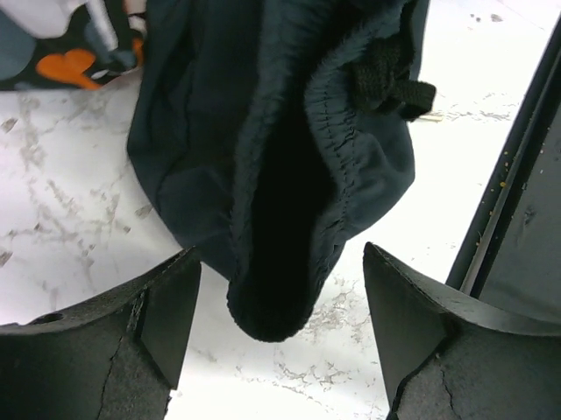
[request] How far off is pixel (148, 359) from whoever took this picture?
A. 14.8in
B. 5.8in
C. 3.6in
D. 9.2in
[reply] C
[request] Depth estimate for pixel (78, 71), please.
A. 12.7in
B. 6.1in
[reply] B
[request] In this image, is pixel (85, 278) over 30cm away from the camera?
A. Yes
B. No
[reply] B
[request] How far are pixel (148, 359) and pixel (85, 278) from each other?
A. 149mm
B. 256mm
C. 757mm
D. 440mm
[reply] A
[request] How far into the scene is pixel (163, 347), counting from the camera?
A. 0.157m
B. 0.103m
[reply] B
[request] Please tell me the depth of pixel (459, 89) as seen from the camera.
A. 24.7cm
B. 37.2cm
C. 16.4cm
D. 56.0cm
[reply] A
